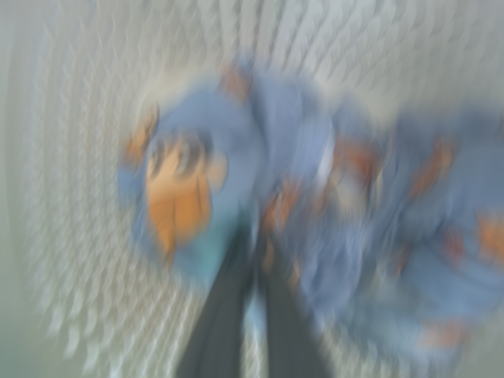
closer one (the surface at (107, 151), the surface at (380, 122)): The surface at (107, 151).
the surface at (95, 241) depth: 175 mm.
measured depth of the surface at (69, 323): 149 mm.
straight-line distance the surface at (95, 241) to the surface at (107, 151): 60 mm.
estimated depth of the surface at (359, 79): 181 mm.
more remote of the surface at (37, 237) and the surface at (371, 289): The surface at (371, 289).
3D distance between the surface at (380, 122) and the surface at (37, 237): 248 mm.
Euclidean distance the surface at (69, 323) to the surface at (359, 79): 240 mm.
